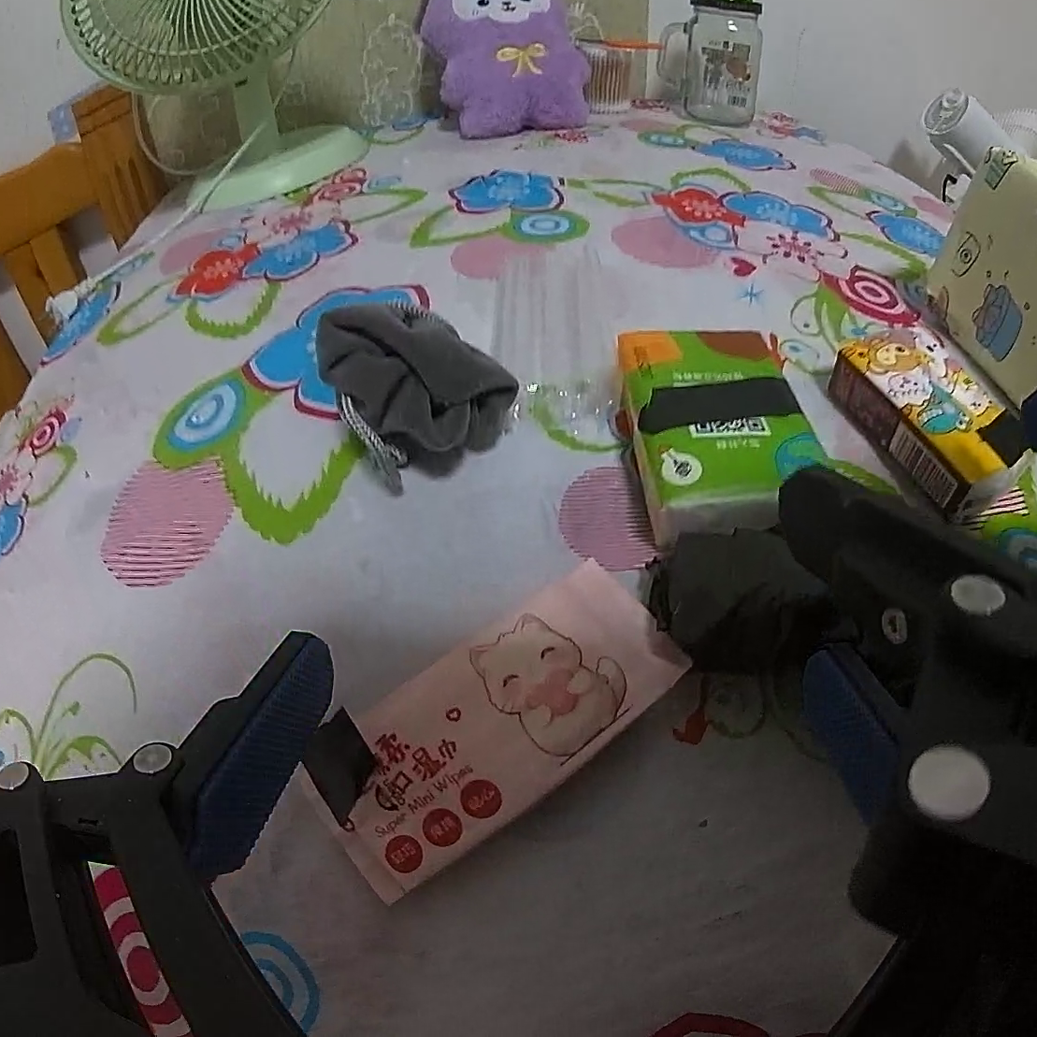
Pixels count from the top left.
If you use the pink pack @ column 509, row 713 as a reference, is the yellow tissue pack @ column 1033, row 266 on the left or the right in the photo? Format: JSON
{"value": "right"}
Is the grey cloth @ column 425, row 393 too wide for fingers limited to a 90 mm opening? Format: JSON
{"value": false}
Assuming the yellow tissue pack @ column 1033, row 266 stays put, should the pink pack @ column 509, row 713 be carried down or up in the picture to reach it? Format: JSON
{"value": "up"}
right or left: where does the yellow tissue pack @ column 1033, row 266 have to go to get to the grey cloth @ column 425, row 393? Format: JSON
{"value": "left"}
On screen, must the pink pack @ column 509, row 713 move down or up to reach the grey cloth @ column 425, row 393? Format: JSON
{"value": "up"}
